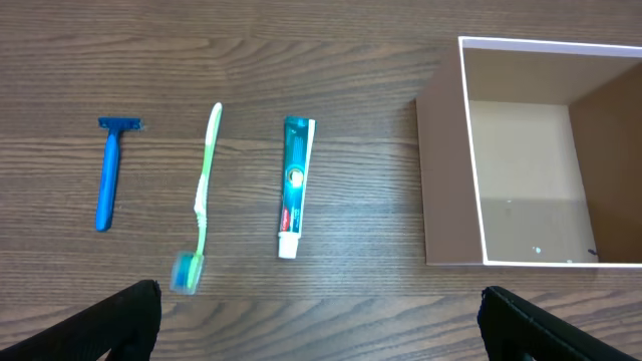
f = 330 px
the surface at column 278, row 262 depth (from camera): 31.1 cm
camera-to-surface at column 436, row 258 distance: 30.0 cm
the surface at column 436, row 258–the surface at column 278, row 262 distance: 14.8 cm
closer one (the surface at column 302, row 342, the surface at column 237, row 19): The surface at column 302, row 342
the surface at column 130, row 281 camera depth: 29.6 cm
